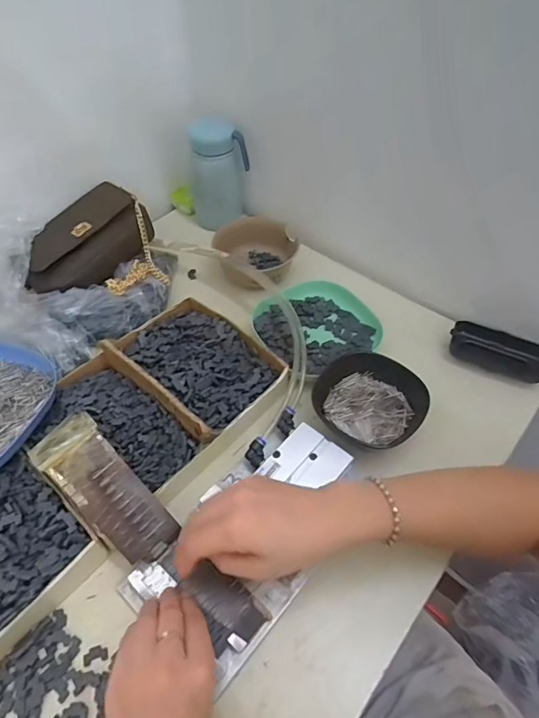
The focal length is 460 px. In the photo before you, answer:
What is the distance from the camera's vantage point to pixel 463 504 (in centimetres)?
36.6

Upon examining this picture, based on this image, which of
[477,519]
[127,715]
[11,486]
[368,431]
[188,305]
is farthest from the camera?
[188,305]

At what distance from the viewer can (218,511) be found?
0.323m

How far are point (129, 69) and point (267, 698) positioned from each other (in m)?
0.797

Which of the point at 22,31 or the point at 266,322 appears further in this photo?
the point at 22,31

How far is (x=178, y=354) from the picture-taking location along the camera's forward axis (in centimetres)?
50.1

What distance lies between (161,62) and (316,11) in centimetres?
26.4

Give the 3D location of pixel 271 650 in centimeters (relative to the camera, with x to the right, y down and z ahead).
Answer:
(0.2, 22.9, 36.1)

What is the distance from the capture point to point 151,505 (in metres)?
0.393

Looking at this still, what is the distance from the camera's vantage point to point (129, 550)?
1.248ft

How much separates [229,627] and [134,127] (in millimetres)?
717

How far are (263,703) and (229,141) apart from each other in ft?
2.021

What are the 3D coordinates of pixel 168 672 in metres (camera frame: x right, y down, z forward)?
(-0.065, 0.200, 0.293)

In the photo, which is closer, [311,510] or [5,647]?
[311,510]

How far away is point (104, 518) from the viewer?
0.379 m

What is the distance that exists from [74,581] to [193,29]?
2.260 feet

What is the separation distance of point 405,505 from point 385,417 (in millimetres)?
116

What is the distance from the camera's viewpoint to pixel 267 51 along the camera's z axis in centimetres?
59.2

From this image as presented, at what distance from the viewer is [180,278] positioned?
0.657 m

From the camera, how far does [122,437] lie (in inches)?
17.64

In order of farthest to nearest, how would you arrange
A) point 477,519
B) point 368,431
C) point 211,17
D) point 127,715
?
point 211,17, point 368,431, point 477,519, point 127,715

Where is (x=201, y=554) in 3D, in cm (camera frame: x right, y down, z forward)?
(-4.7, 13.6, 32.0)

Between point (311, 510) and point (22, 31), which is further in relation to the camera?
point (22, 31)
